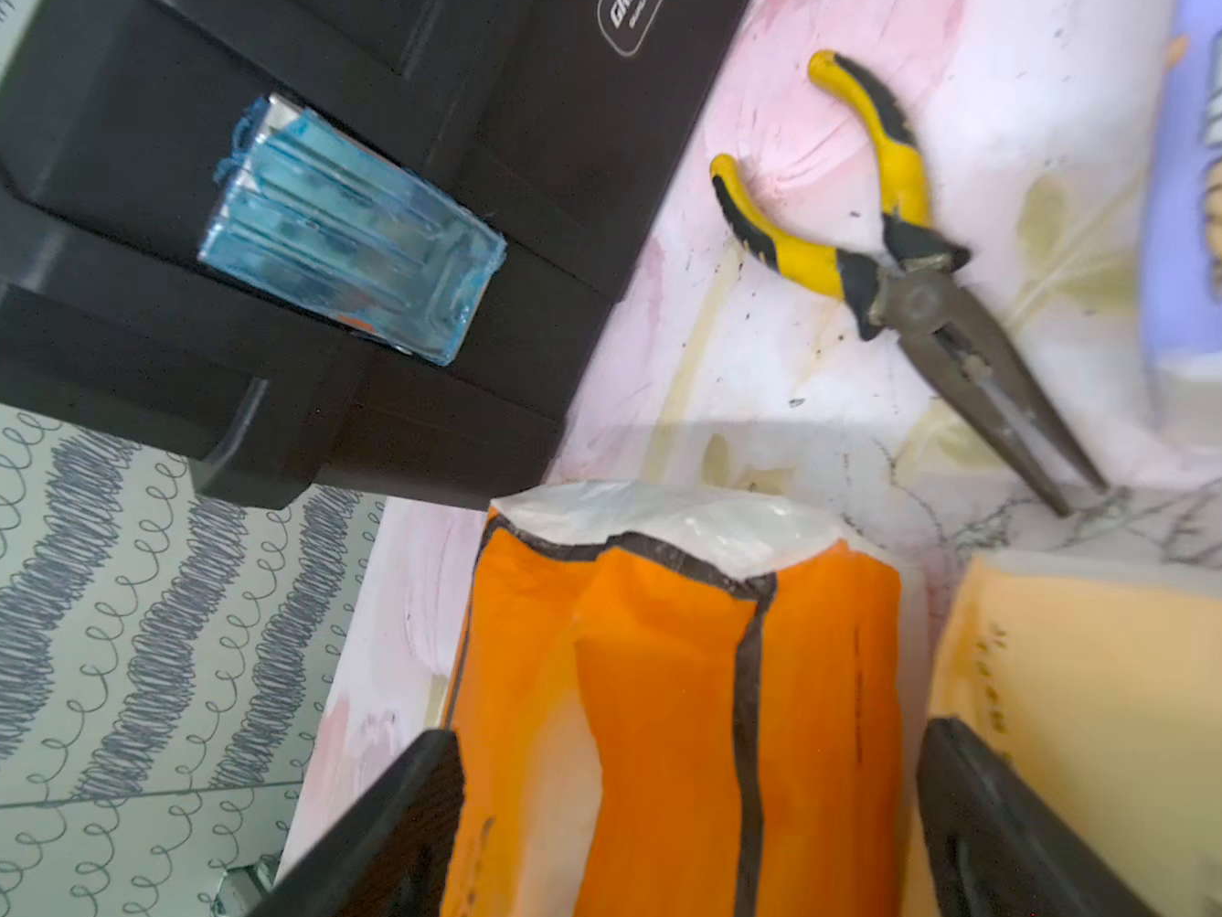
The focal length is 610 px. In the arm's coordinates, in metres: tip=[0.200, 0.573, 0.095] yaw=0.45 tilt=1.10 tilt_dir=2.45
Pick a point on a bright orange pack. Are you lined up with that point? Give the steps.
Bright orange pack: pixel (671, 725)
Going straight down, the gripper lands at: (707, 757)
Offset right in the image ≈ -0.007 m
Offset up in the image ≈ 0.004 m
Image right, in the arm's axes = (cos(yaw), sin(yaw)) = (cos(0.45), sin(0.45)) = (0.900, 0.435)
Image up, in the arm's axes = (-sin(yaw), cos(yaw)) = (-0.435, 0.900)
Move = offset right * image right + offset up * image up = -0.007 * (0.900, 0.435) + 0.004 * (-0.435, 0.900) = (-0.008, 0.001) m
Goal = tip + move = (0.200, 0.573) + (-0.008, 0.001) = (0.192, 0.574) m
Distance to move = sqrt((-0.008)^2 + 0.001^2) = 0.008 m
Lined up (within 0.02 m)? 0.008 < 0.02, so yes
